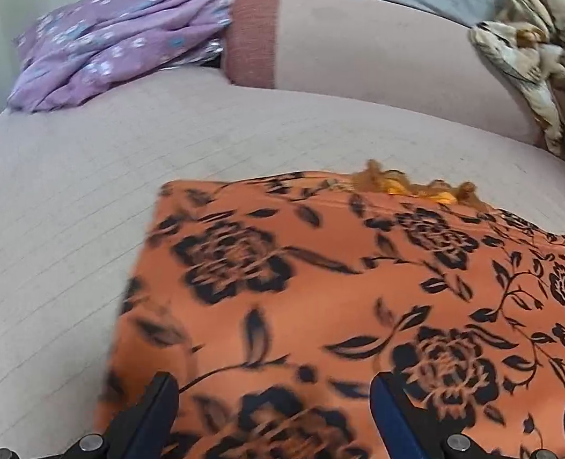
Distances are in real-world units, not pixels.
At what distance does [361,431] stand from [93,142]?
1.413ft

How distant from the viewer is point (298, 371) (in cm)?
15.4

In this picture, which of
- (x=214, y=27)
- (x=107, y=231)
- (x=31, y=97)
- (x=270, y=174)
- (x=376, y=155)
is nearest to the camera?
(x=107, y=231)

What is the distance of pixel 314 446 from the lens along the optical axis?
0.127 meters

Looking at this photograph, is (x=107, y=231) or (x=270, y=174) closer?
(x=107, y=231)

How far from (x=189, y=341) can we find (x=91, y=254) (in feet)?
0.443

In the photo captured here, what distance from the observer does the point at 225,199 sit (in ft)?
0.835

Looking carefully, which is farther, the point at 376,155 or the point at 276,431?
the point at 376,155

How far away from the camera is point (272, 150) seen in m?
0.369

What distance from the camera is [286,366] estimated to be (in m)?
0.155

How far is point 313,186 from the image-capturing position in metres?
0.297

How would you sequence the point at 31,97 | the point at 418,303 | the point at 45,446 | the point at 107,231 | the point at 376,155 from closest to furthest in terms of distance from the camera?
the point at 45,446, the point at 418,303, the point at 107,231, the point at 376,155, the point at 31,97

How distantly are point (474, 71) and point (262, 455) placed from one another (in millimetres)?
722

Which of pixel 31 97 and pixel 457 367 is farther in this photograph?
pixel 31 97

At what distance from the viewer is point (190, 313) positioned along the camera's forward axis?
6.57 inches

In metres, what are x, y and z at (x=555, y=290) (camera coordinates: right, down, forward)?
(0.255, 0.041, 0.227)

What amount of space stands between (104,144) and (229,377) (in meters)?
0.349

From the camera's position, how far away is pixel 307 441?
12.9cm

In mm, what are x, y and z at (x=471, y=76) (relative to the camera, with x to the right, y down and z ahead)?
(377, -329, 542)

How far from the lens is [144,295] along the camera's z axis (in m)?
0.168

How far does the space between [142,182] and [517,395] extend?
1.174ft

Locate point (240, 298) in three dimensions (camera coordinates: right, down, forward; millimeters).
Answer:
(-23, 38, 178)

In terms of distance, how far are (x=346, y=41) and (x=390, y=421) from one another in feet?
2.009
